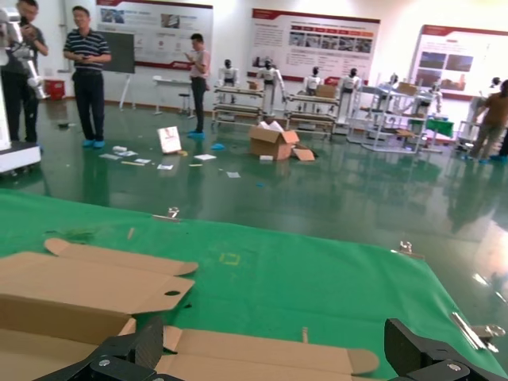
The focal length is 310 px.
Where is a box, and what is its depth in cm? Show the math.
Location: (267, 142)
Opposite edges: (250, 141), (291, 146)
Size in pixels = sqrt((291 - 250)^2 + (146 - 141)^2) = 41 px
Physical size ≈ 60.2 cm
Distance = focal length * physical size / size in pixels = 310 * 60.2 / 41 = 455.2 cm
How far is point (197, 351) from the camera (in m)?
0.412
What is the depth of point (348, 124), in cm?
580.3
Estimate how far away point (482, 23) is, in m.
4.587
